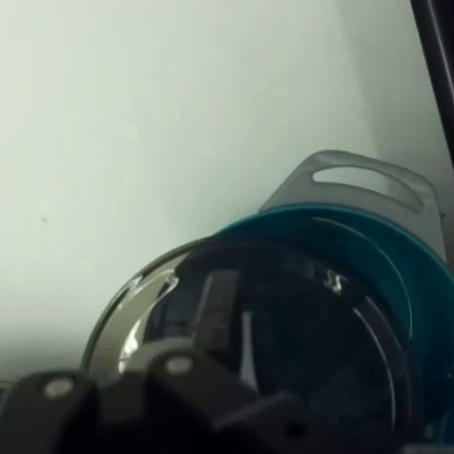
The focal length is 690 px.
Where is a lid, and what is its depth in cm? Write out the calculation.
Location: (285, 317)
Edges: (116, 296), (408, 360)
Apparent size = sqrt((408 - 116)**2 + (360 - 296)**2) = 299 px
Physical size ~ 9.6 cm
Distance = focal length * physical size / apparent size = 690 * 9.6 / 299 = 22.2 cm
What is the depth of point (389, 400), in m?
0.221
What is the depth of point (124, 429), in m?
0.111
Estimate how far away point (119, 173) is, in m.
0.306
